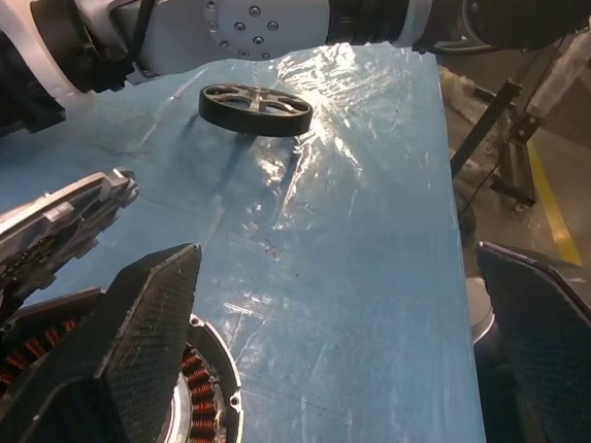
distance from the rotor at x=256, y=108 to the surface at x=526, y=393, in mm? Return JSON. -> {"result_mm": 229}
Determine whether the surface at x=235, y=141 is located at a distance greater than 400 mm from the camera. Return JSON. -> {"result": false}
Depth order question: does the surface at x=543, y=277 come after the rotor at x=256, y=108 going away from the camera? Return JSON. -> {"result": false}
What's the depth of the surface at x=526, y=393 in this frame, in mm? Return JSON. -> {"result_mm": 80}
